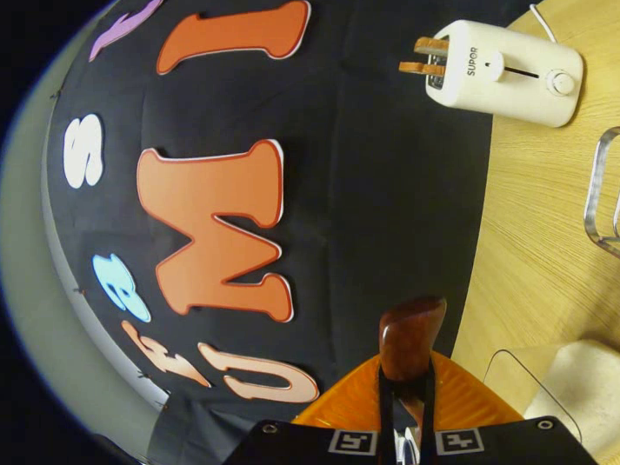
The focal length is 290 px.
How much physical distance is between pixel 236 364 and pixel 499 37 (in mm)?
882

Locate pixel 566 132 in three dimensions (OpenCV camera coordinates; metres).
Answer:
(0.282, -0.140, 0.200)

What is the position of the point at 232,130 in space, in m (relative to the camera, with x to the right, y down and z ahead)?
(-0.149, -0.196, 0.453)

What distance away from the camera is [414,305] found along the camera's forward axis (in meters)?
0.10

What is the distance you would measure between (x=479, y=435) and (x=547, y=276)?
31.9 centimetres

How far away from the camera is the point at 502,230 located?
38.2 cm

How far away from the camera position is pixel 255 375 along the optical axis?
0.67m

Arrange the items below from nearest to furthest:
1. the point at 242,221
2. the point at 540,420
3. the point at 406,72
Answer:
the point at 540,420 → the point at 406,72 → the point at 242,221

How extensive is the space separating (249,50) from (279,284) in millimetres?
503

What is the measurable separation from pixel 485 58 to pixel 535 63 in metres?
0.06

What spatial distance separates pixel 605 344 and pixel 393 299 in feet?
1.34

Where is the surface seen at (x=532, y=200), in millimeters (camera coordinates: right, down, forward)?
(299, -53, 290)

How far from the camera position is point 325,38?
378 mm

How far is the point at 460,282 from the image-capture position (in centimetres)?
49.9

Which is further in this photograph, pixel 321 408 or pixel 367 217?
pixel 367 217

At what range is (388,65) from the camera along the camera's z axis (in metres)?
0.38

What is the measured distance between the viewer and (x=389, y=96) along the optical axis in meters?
0.40

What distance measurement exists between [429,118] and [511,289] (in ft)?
1.17

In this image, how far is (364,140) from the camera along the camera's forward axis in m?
0.43

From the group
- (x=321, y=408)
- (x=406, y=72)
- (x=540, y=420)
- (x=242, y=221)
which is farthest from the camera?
(x=242, y=221)

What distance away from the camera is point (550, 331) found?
22.8 cm

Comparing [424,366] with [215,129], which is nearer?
[424,366]

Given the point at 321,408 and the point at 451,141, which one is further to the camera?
the point at 451,141
